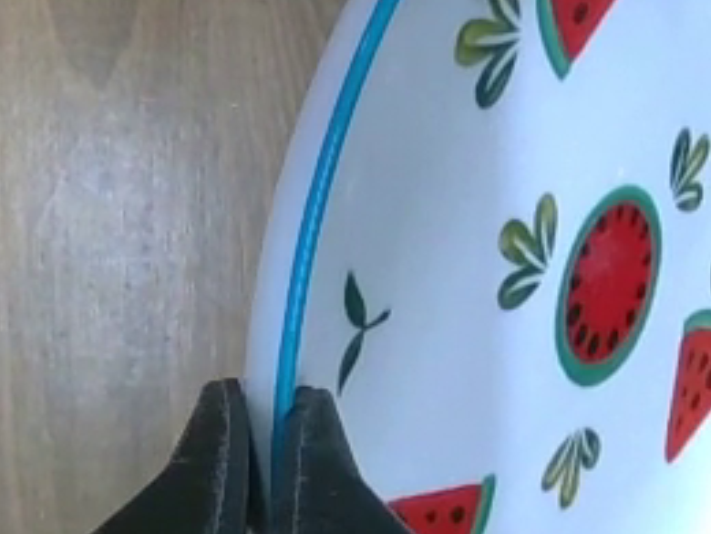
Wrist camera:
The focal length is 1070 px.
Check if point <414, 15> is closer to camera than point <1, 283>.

Yes.

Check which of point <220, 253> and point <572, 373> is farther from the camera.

point <220, 253>

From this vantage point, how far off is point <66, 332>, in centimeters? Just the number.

27.3

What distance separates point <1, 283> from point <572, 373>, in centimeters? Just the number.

14.7

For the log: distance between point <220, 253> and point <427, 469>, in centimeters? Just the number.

11.4

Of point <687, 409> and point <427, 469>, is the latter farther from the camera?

No.

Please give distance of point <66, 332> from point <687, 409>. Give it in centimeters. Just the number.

15.3

